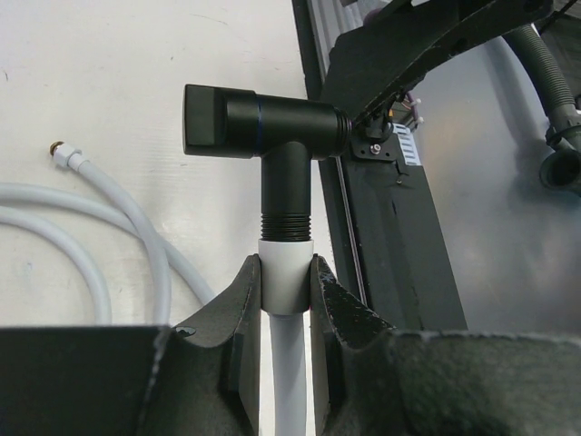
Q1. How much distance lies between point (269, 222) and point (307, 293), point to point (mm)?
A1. Roughly 32 millimetres

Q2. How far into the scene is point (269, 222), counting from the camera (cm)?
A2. Roughly 13.9 centimetres

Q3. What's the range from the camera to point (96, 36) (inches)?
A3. Roughly 16.8 inches

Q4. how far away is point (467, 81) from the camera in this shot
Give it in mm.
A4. Roughly 654 millimetres

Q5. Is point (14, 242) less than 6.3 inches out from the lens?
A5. No

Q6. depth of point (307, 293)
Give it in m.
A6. Roughly 0.139 metres

